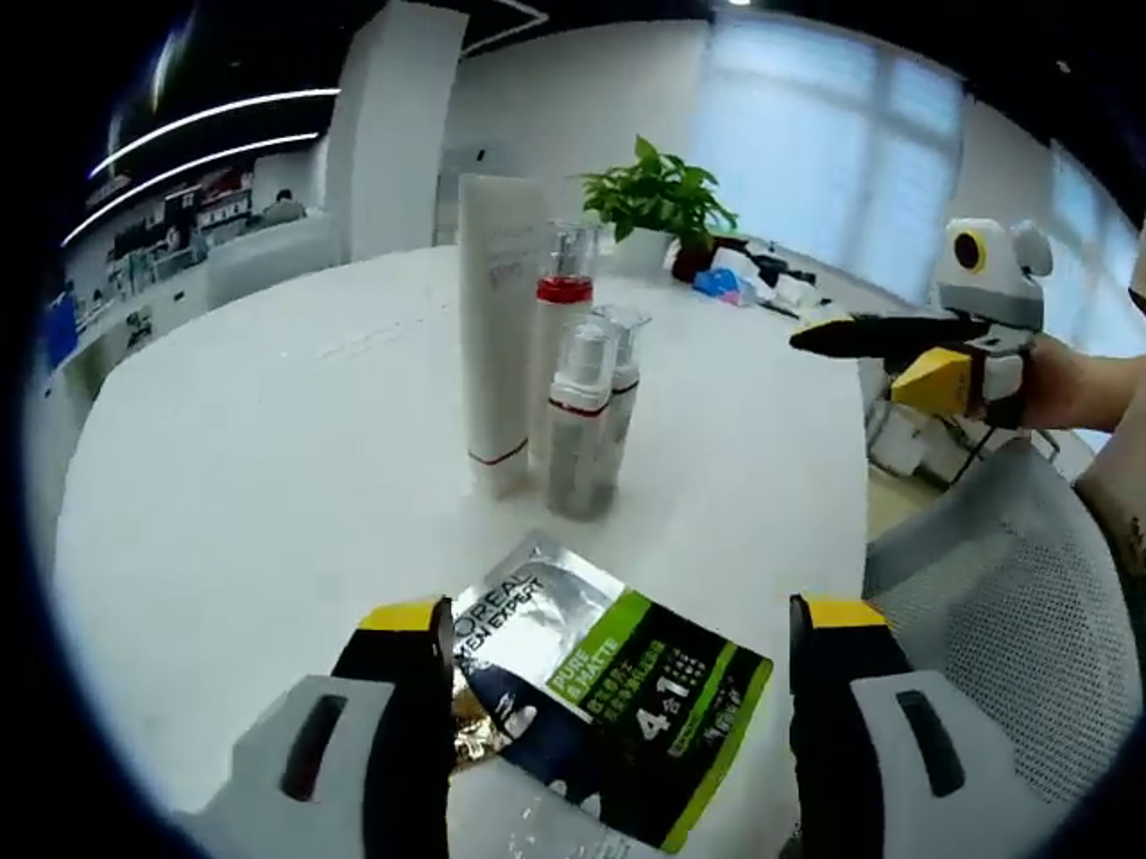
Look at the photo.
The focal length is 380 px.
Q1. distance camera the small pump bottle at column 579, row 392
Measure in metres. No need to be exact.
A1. The small pump bottle at column 579, row 392 lies at roughly 0.18 m from the camera.

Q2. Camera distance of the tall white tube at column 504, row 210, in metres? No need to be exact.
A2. From where the picture was taken, the tall white tube at column 504, row 210 is about 0.14 m away.

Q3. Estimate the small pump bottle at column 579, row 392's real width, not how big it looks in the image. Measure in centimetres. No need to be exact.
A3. The small pump bottle at column 579, row 392 is roughly 3 cm across.

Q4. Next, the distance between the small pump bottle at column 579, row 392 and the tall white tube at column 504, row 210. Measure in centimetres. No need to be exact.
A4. As the crow flies, the small pump bottle at column 579, row 392 to the tall white tube at column 504, row 210 is 9 cm.

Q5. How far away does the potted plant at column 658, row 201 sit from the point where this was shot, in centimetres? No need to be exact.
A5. The camera sees the potted plant at column 658, row 201 at a depth of 75 cm.

